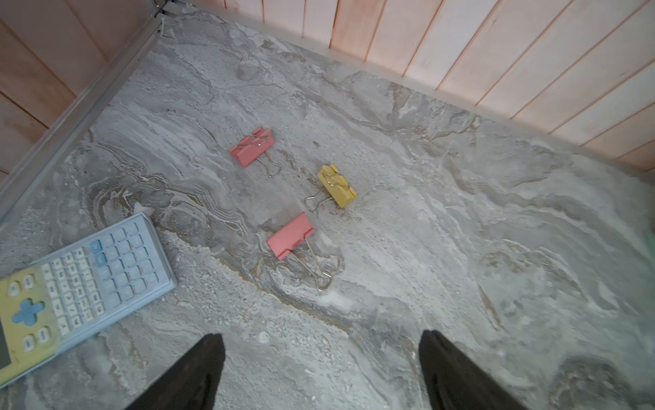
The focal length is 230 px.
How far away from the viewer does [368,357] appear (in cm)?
23.2

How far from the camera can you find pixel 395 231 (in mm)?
281

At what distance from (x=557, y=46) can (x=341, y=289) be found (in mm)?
419

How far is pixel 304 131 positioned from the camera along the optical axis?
1.002 ft

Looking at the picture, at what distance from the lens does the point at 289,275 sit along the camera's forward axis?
24.5 centimetres

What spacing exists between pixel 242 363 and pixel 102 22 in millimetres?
455

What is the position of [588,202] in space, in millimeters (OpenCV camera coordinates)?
(402, -10, 344)

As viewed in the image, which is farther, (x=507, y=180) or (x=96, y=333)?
(x=507, y=180)

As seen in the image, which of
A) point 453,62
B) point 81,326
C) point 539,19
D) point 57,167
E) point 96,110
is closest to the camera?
point 81,326

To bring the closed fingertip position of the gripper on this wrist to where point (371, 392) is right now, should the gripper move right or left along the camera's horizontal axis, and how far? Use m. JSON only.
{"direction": "right", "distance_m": 0.048}

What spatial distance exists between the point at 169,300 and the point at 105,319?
4.7 centimetres

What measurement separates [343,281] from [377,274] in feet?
0.130

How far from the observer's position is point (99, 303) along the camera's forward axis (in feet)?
0.647

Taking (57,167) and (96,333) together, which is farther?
(57,167)

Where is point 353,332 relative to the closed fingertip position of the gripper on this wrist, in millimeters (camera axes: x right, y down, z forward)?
(33, 68, 142)

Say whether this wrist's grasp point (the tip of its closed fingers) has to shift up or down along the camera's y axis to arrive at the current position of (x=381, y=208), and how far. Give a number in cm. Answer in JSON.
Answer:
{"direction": "up", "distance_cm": 5.2}

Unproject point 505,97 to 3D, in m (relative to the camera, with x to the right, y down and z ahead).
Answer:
(0.305, -0.174, 0.380)

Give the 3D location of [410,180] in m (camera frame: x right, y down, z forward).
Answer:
(0.119, -0.037, 0.307)

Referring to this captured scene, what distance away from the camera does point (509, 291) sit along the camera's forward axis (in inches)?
10.98

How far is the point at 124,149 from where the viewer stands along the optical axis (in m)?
0.260

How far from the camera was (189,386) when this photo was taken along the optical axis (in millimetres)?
70

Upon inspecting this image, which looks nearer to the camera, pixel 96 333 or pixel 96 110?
pixel 96 333

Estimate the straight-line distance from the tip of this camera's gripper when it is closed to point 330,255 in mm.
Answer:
164

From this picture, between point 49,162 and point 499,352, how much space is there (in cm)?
52.4

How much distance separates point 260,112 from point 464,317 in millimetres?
342

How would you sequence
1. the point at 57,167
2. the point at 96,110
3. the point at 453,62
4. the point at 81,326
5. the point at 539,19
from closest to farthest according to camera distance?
the point at 81,326 < the point at 57,167 < the point at 96,110 < the point at 539,19 < the point at 453,62

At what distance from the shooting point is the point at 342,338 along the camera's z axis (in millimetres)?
234
